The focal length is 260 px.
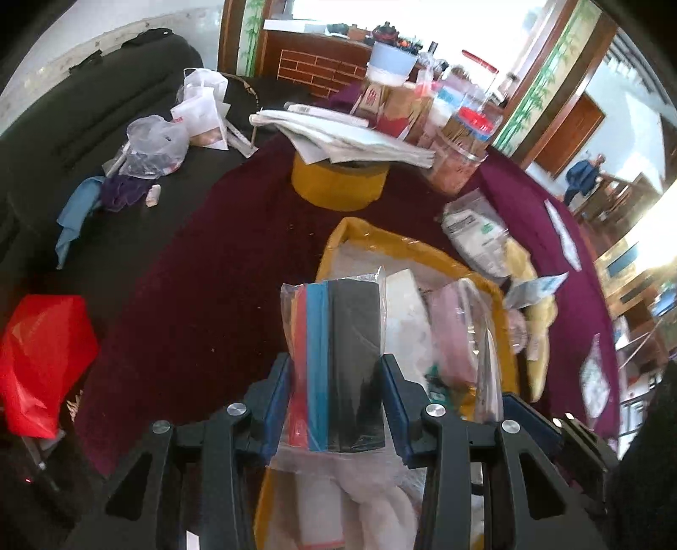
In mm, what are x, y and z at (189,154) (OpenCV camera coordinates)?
(-507, -481, 717)

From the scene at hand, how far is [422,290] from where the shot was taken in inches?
9.40

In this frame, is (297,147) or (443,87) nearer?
(297,147)

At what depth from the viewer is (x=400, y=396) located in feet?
0.28

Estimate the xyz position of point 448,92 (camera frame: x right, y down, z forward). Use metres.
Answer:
(0.210, -0.366, 0.336)

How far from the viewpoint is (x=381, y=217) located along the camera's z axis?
0.29 metres

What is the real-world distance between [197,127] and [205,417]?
95.2 cm

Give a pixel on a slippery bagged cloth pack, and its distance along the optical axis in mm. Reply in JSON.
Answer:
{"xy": [338, 363], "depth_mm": 112}

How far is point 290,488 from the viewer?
121mm

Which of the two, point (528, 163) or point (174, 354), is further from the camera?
point (528, 163)

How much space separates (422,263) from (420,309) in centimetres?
6.0

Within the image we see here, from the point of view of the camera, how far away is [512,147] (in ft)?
3.38

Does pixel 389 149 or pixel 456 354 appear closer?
pixel 456 354

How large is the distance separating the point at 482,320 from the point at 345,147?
0.20 metres

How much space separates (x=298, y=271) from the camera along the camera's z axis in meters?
0.23

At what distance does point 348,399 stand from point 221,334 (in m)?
0.12

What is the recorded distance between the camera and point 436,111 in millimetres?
300

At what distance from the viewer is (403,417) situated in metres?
0.08
